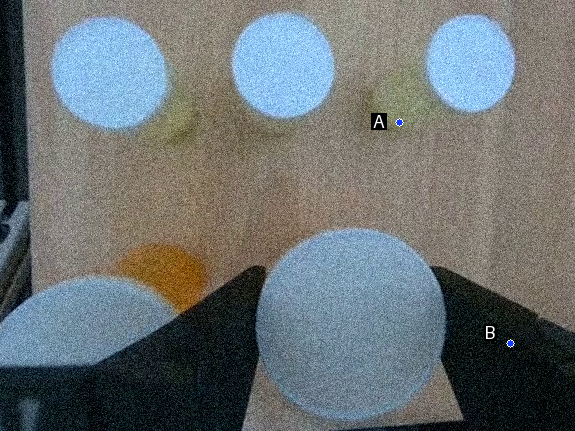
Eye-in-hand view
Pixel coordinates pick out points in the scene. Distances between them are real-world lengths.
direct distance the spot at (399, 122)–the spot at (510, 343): 0.101 meters
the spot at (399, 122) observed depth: 0.150 meters
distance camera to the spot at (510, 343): 0.069 meters
